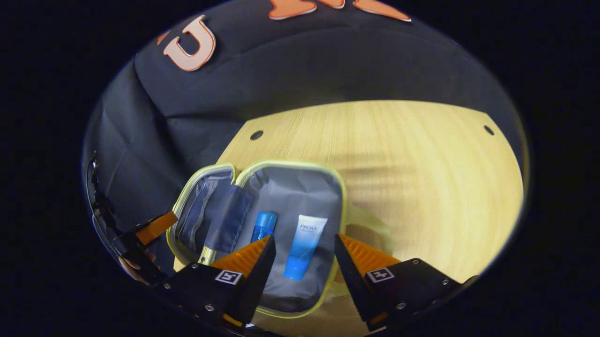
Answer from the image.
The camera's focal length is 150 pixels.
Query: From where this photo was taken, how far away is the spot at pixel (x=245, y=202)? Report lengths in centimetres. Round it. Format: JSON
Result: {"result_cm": 27}
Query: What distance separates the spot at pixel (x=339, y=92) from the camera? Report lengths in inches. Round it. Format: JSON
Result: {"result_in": 15}
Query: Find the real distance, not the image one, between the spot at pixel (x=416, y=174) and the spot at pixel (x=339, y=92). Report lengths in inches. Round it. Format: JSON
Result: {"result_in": 13}
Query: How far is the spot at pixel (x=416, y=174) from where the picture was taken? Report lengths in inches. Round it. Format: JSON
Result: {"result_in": 9}
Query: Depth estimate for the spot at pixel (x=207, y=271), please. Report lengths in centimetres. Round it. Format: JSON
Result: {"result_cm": 6}
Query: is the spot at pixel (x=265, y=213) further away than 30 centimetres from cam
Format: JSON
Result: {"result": false}
